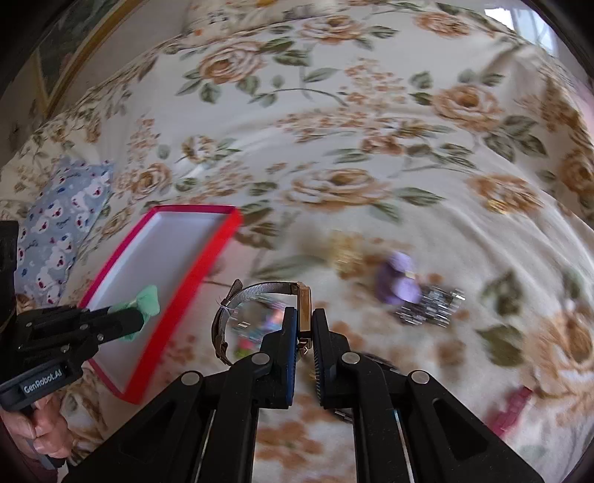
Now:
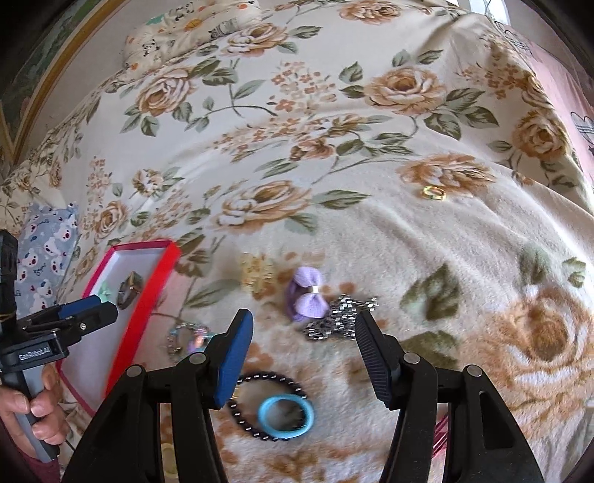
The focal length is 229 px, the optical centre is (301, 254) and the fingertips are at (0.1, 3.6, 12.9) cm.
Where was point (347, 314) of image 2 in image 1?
[437, 302]
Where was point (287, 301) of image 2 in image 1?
[379, 283]
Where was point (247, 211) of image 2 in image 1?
[322, 191]
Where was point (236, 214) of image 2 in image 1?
[311, 193]
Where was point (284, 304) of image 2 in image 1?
[374, 286]
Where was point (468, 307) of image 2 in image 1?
[527, 309]
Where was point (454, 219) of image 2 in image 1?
[515, 233]
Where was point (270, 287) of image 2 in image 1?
[358, 268]
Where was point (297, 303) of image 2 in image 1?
[392, 285]
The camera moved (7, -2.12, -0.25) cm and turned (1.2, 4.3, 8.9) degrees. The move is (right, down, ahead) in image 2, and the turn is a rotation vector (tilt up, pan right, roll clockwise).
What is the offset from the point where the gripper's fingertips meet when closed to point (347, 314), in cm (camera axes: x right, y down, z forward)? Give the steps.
Match in image 1: (437, 302)
Lens distortion: too large to triangulate
Depth by eye ≈ 17.5 cm
Right of the camera ≈ 3.7 cm
Down from the camera ≈ 4.8 cm
From the fingertips = (right, down, depth) − fingertips = (3.7, 4.8, 17.5) − (0.1, 3.6, 12.9) = (3.6, 1.2, 4.6) cm
Would closing now pinch that exact spot? no
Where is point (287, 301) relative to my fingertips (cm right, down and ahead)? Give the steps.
Match in image 1: (379, 283)
Lens distortion: small
With the camera's turn undone = (379, 283) rotated by (-1.2, -4.3, -8.9) degrees = (364, 276)
Parallax in x = 364 − 287 = 77 px
Pixels from centre = 364 − 301 = 63 px
Depth = (focal length × move right − pixels from centre × move ahead) / parallax = (229 × 7 − 63 × (-0.25)) / 77 = (1603 − (-15.75)) / 77 = 1618.75 / 77 = 21.0 cm
Right of the camera = (x − centre x) × depth / focal length = (287 − 301) × 21.0 / 229 = -1.3 cm
Down from the camera = (y − centre y) × depth / focal length = (301 − 254) × 21.0 / 229 = 4.3 cm
From the fingertips = (right, down, depth) − fingertips = (-1.3, 4.3, 21.0) − (0.1, 3.6, 12.9) = (-1.4, 0.7, 8.1) cm
Would closing now pinch that exact spot? no
